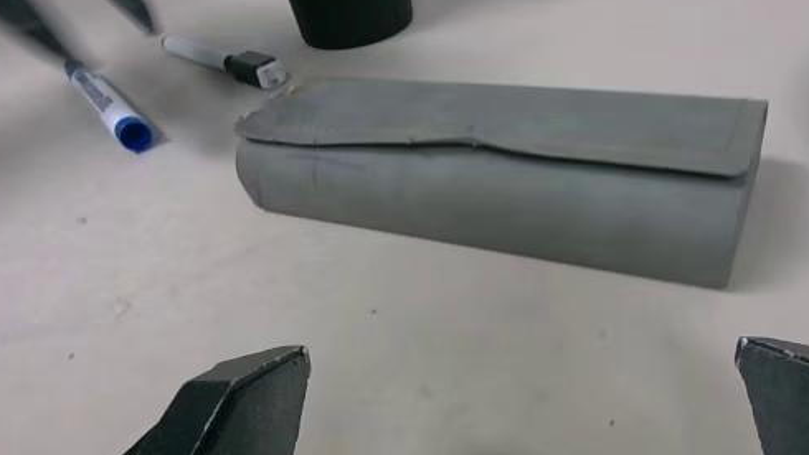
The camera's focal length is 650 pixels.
(1) How wide is the grey case, so I know how far to open the claw? Report lengths in centimeters.
Solution: 4.6 centimeters
